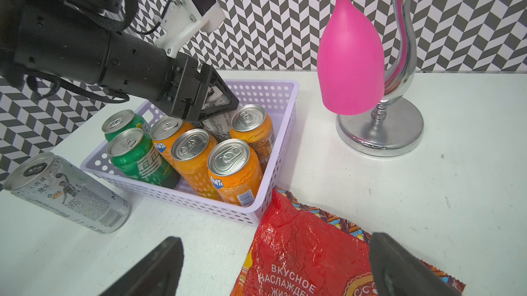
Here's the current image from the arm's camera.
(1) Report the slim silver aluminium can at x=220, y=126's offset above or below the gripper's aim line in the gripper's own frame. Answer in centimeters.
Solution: Down: 5 centimetres
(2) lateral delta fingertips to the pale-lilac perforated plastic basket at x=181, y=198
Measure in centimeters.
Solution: Left: 12 centimetres
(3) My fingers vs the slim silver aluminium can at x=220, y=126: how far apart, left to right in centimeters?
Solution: Left: 7 centimetres
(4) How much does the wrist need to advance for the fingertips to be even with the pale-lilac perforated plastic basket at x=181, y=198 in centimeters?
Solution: 14 centimetres
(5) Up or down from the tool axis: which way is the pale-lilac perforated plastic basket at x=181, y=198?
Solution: Down
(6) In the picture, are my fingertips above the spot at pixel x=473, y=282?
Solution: Yes
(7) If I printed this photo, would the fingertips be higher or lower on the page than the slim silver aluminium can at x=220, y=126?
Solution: Lower
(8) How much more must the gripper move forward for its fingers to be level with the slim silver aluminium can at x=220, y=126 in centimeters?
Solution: 21 centimetres
